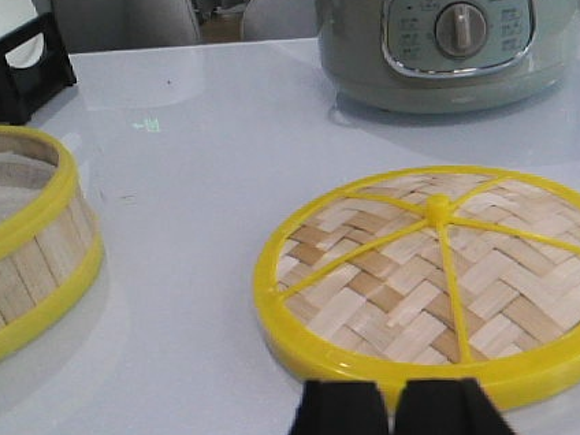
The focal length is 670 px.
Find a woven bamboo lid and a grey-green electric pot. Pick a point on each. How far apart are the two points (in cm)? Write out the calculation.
Woven bamboo lid: pixel (493, 277), depth ~ 34.6 cm
Grey-green electric pot: pixel (438, 23), depth ~ 52.3 cm
Offset in the image plane ~ 18.9 cm
Depth offset = 52.3 - 34.6 = 17.7 cm
Straight-line distance = sqrt(offset in the image plane**2 + depth offset**2) = sqrt(18.9**2 + 17.7**2) = 25.9 cm
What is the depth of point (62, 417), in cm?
33.5
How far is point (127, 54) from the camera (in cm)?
84.8
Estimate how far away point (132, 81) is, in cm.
76.2
